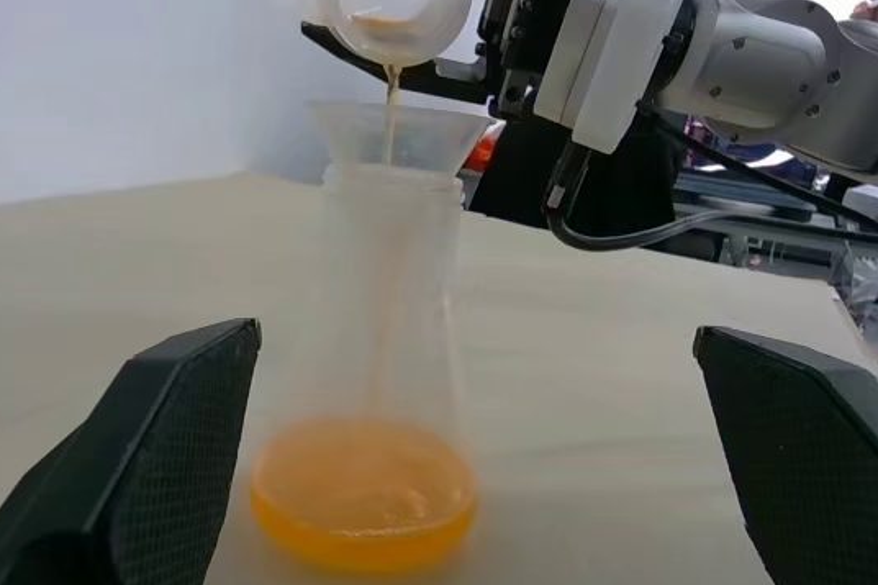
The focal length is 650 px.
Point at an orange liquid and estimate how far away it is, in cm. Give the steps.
Location: (398, 513)
Edge pixels: (251, 492), (475, 499)
Apparent size = sqrt((475 - 251)^2 + (499 - 492)^2) = 224 px
Real size ≈ 8.5 cm
Distance from the camera = focal length * real size / apparent size = 650 * 8.5 / 224 = 24.7 cm
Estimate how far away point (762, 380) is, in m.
0.084
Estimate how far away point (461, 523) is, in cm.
24.5
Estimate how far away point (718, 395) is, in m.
0.095
